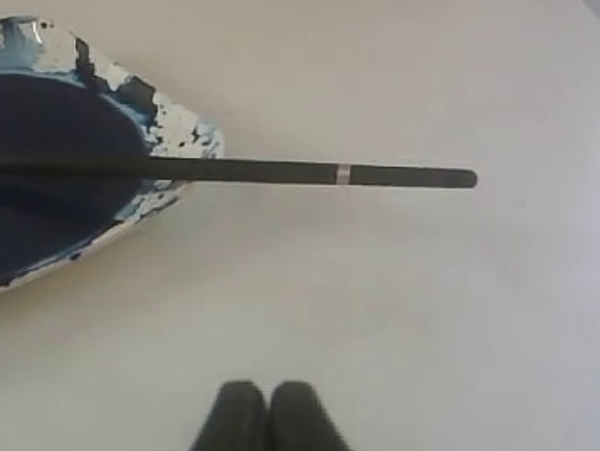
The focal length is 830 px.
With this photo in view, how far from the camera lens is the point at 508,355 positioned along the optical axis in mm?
348

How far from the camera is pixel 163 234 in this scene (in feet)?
1.324

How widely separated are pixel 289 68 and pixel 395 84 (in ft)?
0.236

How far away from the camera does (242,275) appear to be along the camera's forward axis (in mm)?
382

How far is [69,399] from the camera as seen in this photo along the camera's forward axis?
12.49 inches

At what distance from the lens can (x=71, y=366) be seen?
0.332 meters

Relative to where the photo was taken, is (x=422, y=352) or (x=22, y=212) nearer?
(x=422, y=352)

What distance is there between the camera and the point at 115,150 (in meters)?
0.445

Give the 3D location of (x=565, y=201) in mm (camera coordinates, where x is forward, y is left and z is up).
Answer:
(441, -138, 13)

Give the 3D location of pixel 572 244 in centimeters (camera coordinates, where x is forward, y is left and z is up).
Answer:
(41.1, -13.1, -0.9)

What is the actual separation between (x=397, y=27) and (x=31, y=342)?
38.3cm

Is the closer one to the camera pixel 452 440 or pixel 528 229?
pixel 452 440

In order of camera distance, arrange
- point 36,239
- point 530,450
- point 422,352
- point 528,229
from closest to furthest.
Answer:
point 530,450 → point 422,352 → point 36,239 → point 528,229

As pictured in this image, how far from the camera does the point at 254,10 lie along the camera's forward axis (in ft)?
2.078

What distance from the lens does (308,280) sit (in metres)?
0.382

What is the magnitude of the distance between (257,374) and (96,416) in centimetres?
6.5

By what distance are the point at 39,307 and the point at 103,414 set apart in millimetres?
71

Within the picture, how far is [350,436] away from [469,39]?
14.69 inches

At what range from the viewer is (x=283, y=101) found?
1.698 ft

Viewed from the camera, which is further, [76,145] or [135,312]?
[76,145]

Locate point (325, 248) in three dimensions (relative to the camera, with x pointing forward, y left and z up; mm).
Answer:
(400, -12, -11)

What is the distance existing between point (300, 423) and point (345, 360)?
0.784 feet

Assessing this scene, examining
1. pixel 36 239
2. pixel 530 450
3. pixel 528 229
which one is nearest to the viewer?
pixel 530 450
